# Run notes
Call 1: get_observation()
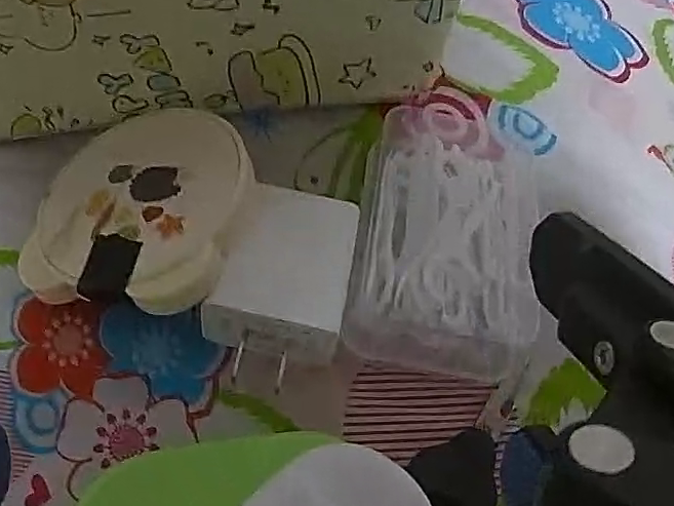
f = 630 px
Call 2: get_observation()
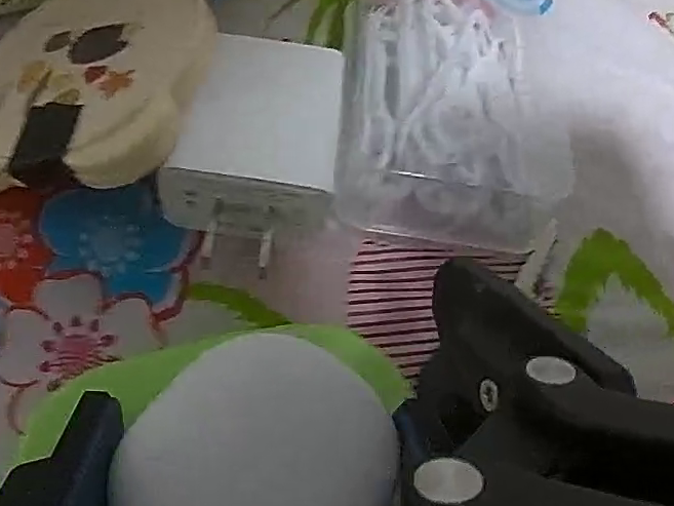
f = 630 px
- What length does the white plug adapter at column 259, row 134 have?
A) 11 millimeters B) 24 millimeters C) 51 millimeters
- C
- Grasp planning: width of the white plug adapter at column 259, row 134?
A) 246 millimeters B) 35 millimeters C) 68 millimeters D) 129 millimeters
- B
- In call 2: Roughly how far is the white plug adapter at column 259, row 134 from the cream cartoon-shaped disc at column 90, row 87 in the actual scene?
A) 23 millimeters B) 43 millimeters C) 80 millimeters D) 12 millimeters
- B
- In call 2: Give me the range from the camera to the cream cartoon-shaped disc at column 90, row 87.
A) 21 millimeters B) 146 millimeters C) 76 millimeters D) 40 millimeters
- B
